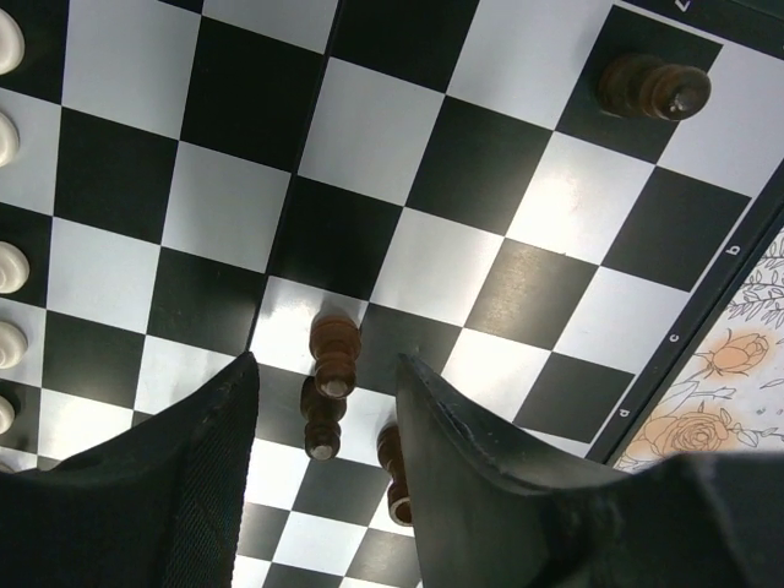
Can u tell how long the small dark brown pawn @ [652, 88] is 2.6 cm
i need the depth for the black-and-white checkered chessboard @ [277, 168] 14.6 cm
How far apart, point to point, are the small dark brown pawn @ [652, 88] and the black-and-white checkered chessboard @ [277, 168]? 9.2 cm
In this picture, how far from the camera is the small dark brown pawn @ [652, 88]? 11.8 cm
